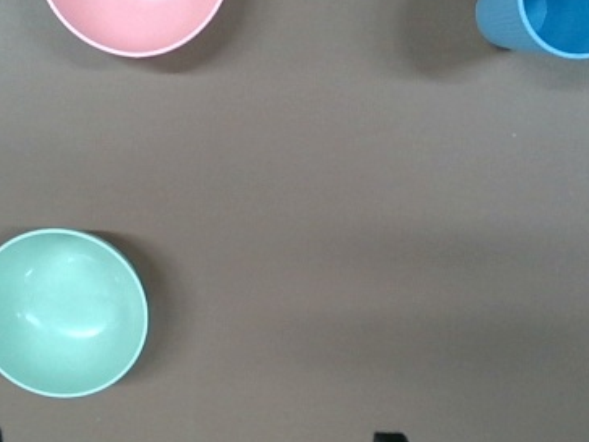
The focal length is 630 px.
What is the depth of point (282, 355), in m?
0.54
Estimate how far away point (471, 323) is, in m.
0.53
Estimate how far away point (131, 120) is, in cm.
49.7
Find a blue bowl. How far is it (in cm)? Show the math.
Location: (60, 308)
Edge pixels: (59, 229), (59, 395)
Size in the image = 395 − 229 = 166 px
True size ≈ 13.2 cm
Depth = focal length × true size / size in the image = 630 × 13.2 / 166 = 50.1 cm
